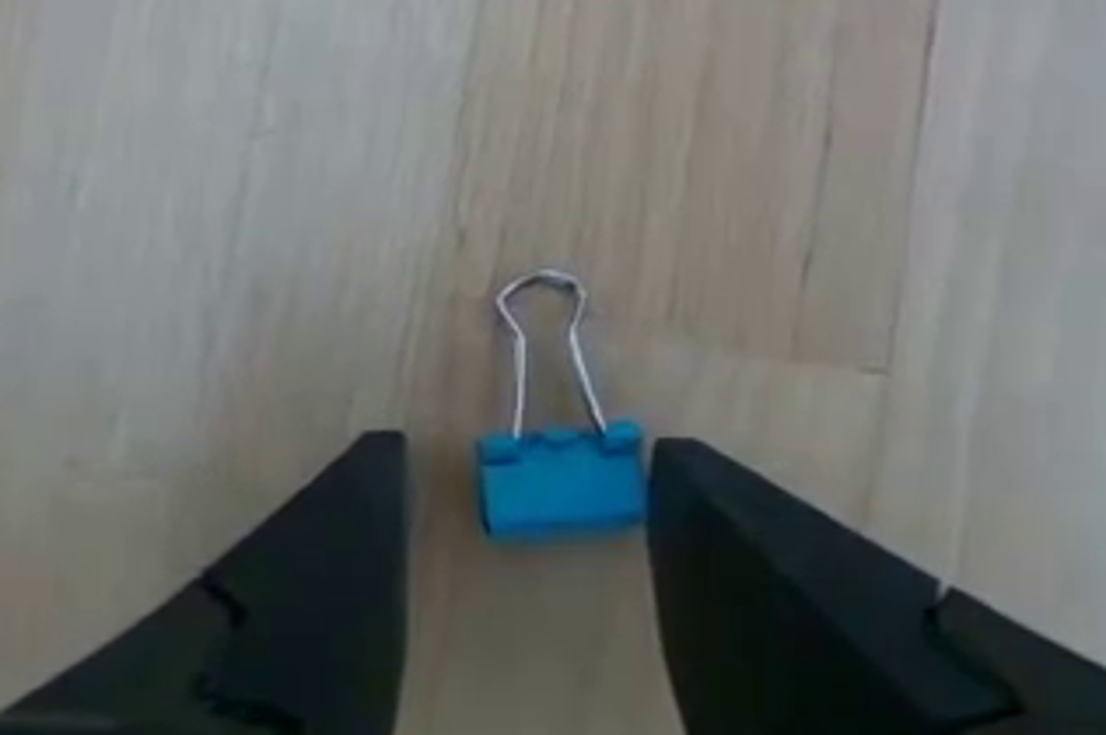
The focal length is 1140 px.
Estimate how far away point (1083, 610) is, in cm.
11.0
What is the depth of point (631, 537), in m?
0.11
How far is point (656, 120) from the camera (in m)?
0.11
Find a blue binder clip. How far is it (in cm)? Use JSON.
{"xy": [565, 474], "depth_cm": 10.6}
